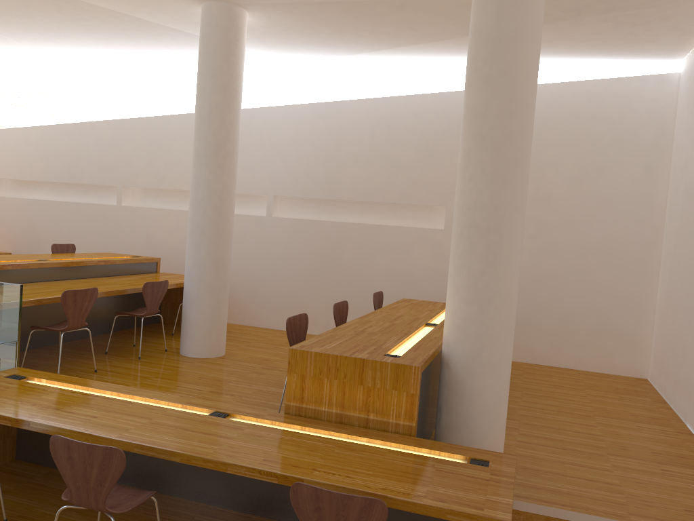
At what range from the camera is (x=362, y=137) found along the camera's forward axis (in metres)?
7.03

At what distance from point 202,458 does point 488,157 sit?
223 cm

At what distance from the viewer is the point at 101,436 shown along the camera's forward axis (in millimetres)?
2872

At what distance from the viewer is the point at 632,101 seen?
6.17m

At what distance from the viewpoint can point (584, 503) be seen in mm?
3074

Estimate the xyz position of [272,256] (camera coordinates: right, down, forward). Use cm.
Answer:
(-91, -5, 741)

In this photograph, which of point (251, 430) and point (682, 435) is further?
point (682, 435)

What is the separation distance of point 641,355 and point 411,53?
13.0 feet

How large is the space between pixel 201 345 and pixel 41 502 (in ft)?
7.53

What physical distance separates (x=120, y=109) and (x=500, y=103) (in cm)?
624

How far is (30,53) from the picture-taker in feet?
25.9

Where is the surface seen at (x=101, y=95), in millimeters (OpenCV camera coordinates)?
(-3353, -2250, 8226)

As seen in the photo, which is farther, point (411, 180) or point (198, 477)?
point (411, 180)

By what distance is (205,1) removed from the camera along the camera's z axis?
215 inches

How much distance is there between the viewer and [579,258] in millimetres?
6363

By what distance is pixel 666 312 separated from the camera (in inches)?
224

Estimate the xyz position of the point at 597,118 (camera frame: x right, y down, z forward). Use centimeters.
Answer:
(261, -148, 627)

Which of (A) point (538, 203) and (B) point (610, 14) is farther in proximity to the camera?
(A) point (538, 203)

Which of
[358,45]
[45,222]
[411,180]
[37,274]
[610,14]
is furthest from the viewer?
[45,222]

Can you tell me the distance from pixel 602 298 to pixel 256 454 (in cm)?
471

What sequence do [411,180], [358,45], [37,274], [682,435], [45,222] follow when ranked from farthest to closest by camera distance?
[45,222]
[411,180]
[358,45]
[37,274]
[682,435]

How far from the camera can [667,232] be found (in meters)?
5.94

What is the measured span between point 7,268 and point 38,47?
3797mm
